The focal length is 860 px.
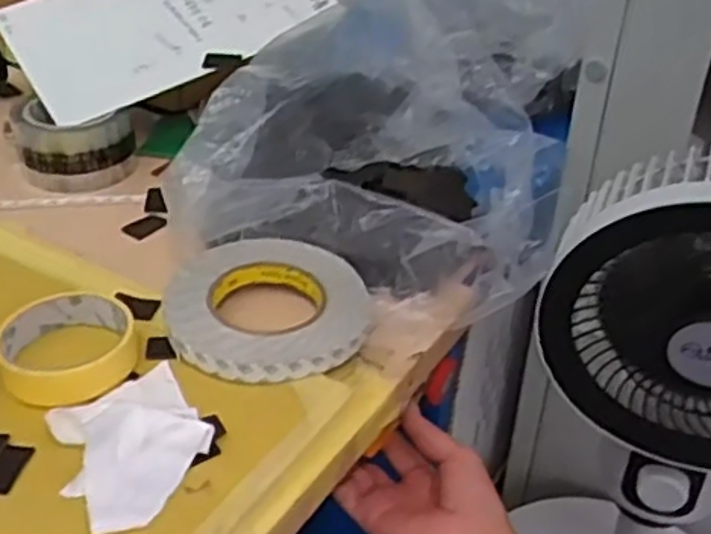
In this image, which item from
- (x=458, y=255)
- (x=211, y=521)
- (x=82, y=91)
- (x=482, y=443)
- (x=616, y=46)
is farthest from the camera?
(x=482, y=443)

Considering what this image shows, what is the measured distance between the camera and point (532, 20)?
87.8 centimetres

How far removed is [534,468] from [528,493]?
0.045m

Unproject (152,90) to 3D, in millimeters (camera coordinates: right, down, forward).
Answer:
(-190, -165, 808)

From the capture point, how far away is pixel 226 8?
2.812ft

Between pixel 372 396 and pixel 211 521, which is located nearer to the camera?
pixel 211 521

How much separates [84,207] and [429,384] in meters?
0.333

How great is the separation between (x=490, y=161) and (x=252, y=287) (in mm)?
232

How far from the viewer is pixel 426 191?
2.470 feet

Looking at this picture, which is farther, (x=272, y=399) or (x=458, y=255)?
(x=458, y=255)

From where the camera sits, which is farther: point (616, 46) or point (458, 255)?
point (616, 46)

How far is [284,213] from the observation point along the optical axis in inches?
26.18

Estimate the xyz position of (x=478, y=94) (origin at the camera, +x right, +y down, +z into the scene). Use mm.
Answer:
(106, -148, 746)

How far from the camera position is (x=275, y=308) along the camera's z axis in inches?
25.09

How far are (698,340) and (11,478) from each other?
0.415 metres

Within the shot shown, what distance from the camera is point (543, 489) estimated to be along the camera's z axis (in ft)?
3.323

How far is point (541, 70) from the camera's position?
0.868 meters

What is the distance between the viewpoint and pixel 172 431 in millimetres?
497

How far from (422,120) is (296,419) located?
1.015 ft

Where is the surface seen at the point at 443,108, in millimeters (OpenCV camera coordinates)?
(73, -132, 722)

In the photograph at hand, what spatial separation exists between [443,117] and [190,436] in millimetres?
360

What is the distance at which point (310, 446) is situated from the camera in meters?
0.516

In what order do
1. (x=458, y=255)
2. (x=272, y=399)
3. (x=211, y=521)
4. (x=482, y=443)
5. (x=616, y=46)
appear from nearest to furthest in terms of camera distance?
(x=211, y=521), (x=272, y=399), (x=458, y=255), (x=616, y=46), (x=482, y=443)
